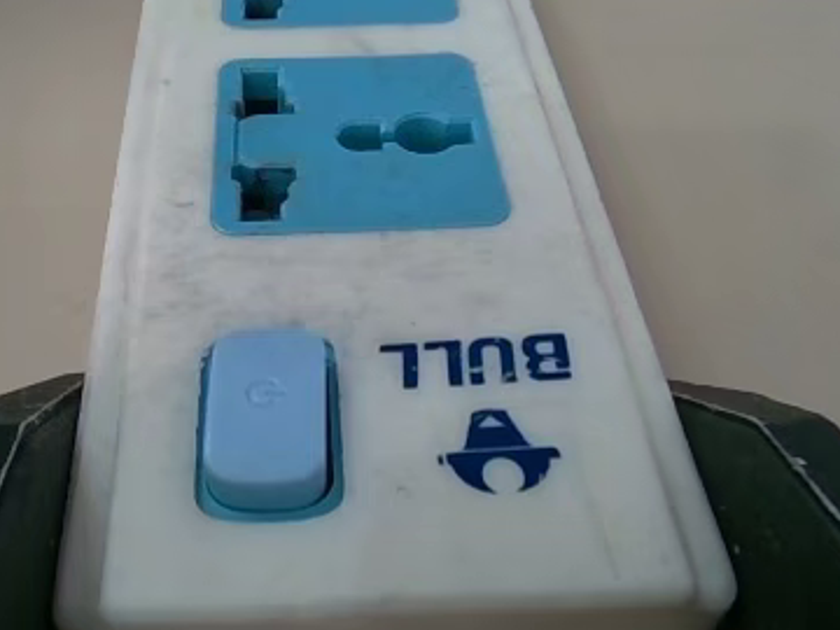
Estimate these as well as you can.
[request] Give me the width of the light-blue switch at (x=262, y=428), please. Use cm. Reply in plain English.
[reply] The estimated width of the light-blue switch at (x=262, y=428) is 1.2 centimeters.
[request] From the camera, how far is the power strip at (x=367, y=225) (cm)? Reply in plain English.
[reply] The power strip at (x=367, y=225) is at a depth of 9.7 centimeters.
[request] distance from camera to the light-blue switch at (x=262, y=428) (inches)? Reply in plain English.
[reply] Measured from the camera, the light-blue switch at (x=262, y=428) is 3.0 inches away.
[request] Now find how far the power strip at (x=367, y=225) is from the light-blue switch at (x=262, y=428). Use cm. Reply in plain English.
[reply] The distance from the light-blue switch at (x=262, y=428) to the power strip at (x=367, y=225) is 2.9 centimeters.
